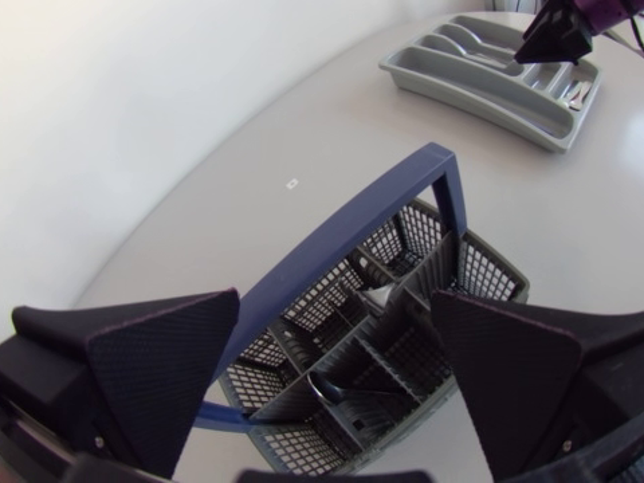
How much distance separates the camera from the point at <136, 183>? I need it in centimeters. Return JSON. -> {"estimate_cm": 57.4}
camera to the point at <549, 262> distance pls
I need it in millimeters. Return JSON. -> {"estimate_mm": 269}
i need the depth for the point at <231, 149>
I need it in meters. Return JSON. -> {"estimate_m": 0.612}
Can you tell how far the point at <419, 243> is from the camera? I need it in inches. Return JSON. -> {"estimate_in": 11.4}
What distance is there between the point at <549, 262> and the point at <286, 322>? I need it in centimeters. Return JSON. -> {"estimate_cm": 28.8}
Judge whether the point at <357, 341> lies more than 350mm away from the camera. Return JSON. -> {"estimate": false}
